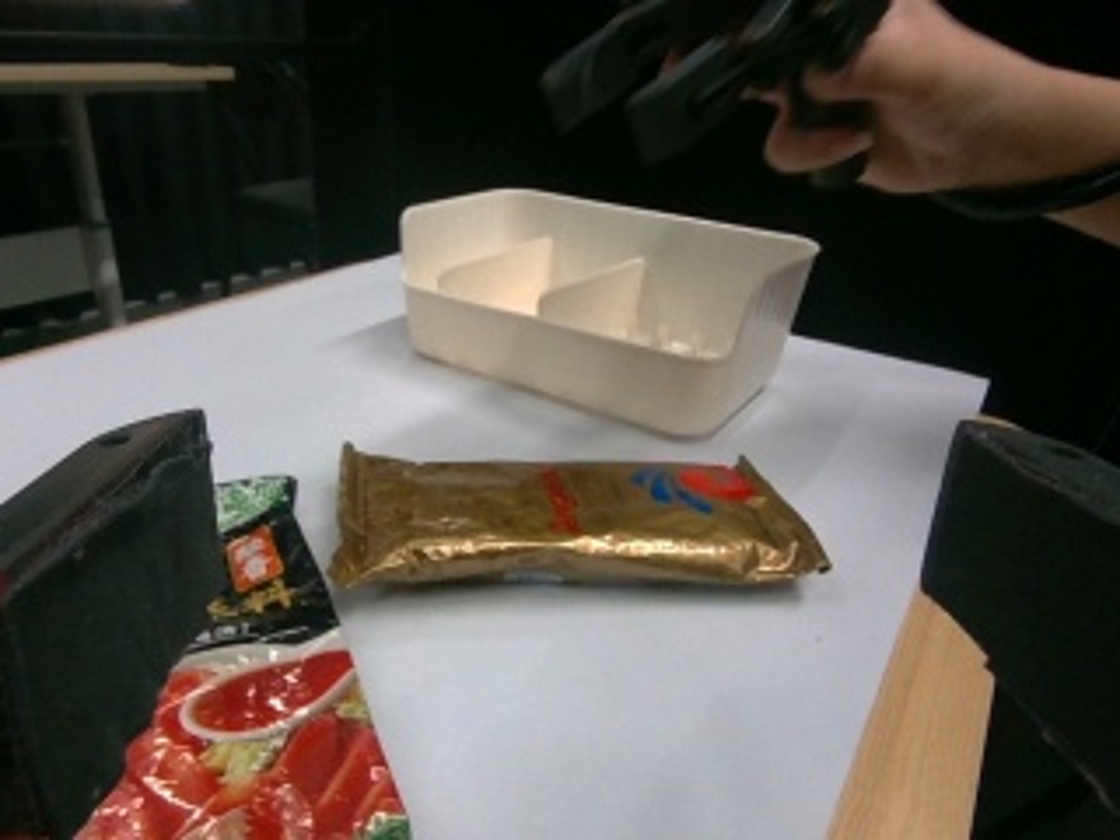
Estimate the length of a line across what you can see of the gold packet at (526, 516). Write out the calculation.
Actual size ≈ 18.7 cm
Edge pixels: (341, 516), (799, 516)
Size in pixels = 799 - 341 = 458 px
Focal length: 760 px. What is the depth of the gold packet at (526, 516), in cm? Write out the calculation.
Distance from the camera = focal length * actual size / size in pixels = 760 * 18.7 / 458 = 31.0 cm
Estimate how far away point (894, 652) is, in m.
0.278
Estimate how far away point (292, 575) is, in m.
0.264
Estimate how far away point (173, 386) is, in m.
0.451
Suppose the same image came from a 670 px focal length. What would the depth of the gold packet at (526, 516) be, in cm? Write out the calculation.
Distance from the camera = focal length * actual size / size in pixels = 670 * 18.7 / 458 = 27.4 cm
